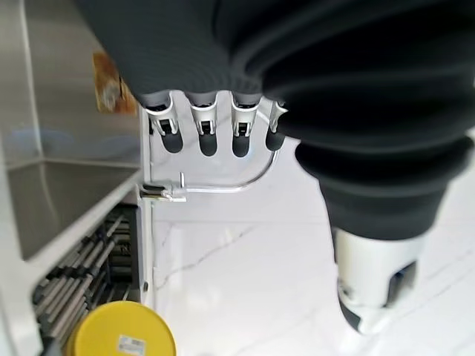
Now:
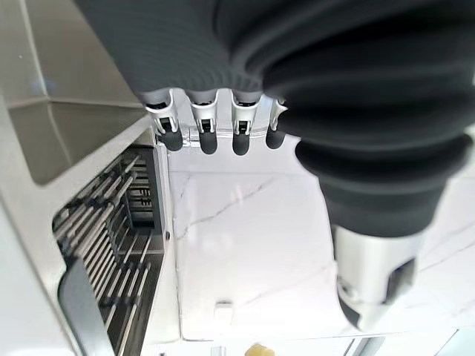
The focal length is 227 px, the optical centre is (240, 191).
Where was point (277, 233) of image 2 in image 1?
[261, 281]
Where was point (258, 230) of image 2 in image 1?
[242, 277]
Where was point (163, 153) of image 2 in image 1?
[147, 205]
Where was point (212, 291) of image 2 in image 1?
[194, 348]
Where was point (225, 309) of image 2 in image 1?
out of view
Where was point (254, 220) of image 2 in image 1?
[238, 267]
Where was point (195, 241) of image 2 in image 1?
[177, 291]
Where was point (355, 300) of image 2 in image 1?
on the gripper
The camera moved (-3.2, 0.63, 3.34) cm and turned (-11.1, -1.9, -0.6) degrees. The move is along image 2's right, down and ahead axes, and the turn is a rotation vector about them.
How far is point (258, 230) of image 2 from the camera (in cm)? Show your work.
In image 1: (242, 277)
Lens distortion: small
Without the rotation = (242, 277) rotated by (11.1, 1.9, 0.6) degrees = (249, 230)
Shift in x = 249 − 258 = -9 px, too small to triangulate
Estimated depth ≈ 76.9 cm
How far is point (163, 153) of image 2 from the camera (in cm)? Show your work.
In image 1: (147, 205)
Lens distortion: small
Without the rotation = (147, 205) rotated by (11.1, 1.9, 0.6) degrees = (155, 160)
Shift in x = 155 − 163 = -8 px, too small to triangulate
Estimated depth ≈ 52.0 cm
